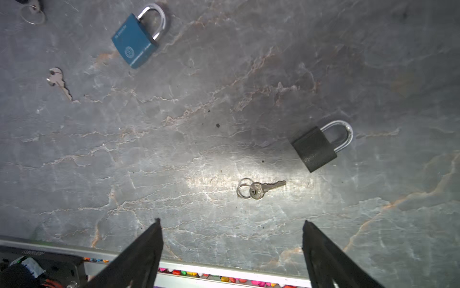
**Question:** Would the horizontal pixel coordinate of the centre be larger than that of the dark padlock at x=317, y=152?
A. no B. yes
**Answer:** A. no

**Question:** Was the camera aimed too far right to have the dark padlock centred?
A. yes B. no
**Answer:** B. no

